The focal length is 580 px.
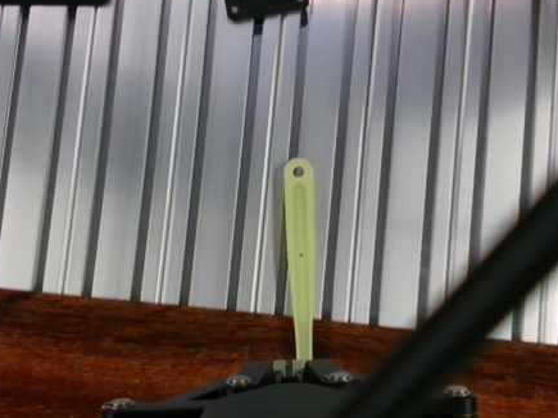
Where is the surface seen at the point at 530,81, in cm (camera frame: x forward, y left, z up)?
(49.8, -21.6, 11.0)

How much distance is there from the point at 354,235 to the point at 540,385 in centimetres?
19.6

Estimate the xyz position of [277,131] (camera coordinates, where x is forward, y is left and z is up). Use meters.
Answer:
(0.495, 0.001, 0.066)

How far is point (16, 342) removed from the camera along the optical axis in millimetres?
473

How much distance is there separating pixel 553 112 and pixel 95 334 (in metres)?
0.427

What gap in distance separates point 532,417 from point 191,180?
34.3 cm

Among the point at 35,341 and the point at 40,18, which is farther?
the point at 40,18

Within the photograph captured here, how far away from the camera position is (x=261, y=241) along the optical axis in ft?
1.591

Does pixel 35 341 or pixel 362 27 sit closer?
pixel 35 341

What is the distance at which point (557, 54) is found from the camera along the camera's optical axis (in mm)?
500

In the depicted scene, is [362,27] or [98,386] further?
[362,27]

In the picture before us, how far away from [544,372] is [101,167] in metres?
0.405

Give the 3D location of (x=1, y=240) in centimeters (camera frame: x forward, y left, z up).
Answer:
(48.4, 22.8, -2.6)

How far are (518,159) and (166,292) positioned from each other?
318 mm

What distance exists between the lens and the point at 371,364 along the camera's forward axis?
0.472 m

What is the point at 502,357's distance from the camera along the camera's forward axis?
0.473 meters

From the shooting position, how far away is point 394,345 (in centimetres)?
47.3

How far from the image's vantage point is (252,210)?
0.488m

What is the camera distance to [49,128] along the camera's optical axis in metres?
0.494

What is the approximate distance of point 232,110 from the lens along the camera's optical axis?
49.6 centimetres

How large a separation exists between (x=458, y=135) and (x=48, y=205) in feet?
1.149
